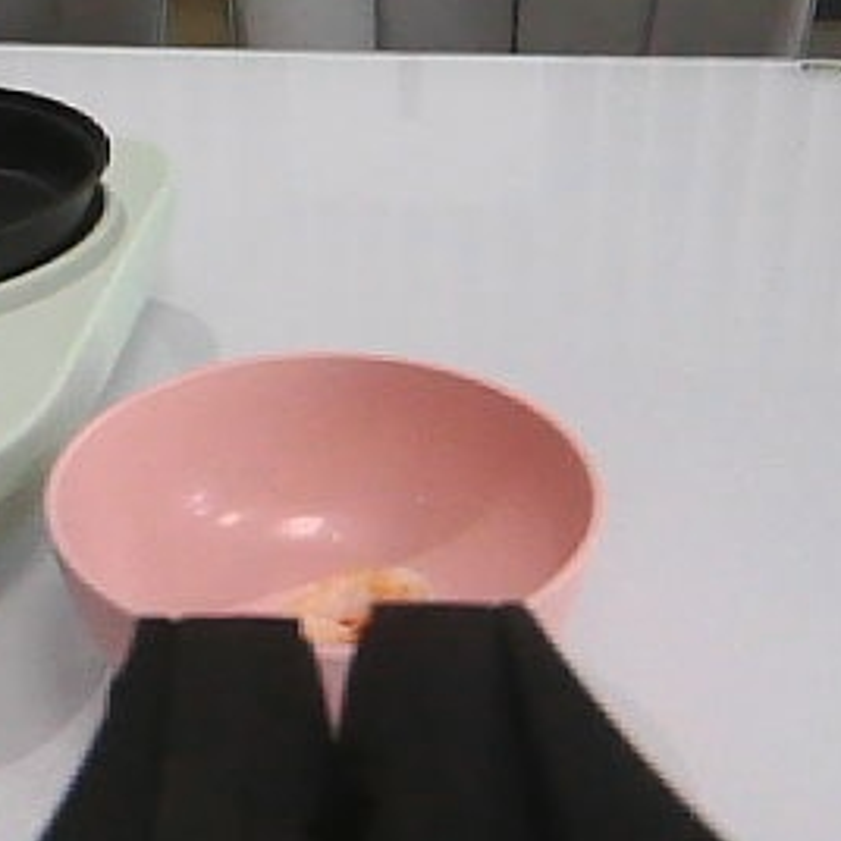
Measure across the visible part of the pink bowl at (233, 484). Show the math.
Real span ≈ 13.0 cm
Edges: (49, 513), (594, 482)
Apparent span = sqrt((594 - 49)^2 + (513 - 482)^2) = 546 px
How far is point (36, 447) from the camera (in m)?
0.401
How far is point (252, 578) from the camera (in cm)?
40.8
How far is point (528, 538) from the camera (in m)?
0.388
